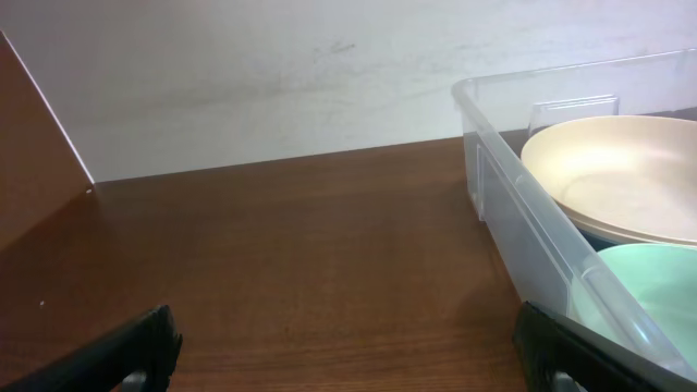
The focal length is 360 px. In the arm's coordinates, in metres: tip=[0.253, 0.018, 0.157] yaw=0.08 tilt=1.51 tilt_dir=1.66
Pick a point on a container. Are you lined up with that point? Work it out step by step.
Container: at (514, 103)
Spot straight below the gripper: below the picture
Gap right in the picture ≈ 0.185 m
Gap up in the picture ≈ 0.341 m
Picture right, in the arm's axes = (cos(yaw), sin(yaw)) = (cos(0.08), sin(0.08)) = (0.997, 0.080)
Picture up, in the arm's axes = (-sin(yaw), cos(yaw)) = (-0.080, 0.997)
Move = gap right × picture right + gap up × picture up = 0.185 × (0.997, 0.080) + 0.341 × (-0.080, 0.997) = (0.157, 0.355) m
Goal = tip + move = (0.253, 0.018) + (0.157, 0.355) = (0.410, 0.373) m
Length of the move = √(0.157² + 0.355²) = 0.388 m
Lined up (within 0.02 m)? 0.388 ≥ 0.02, so no
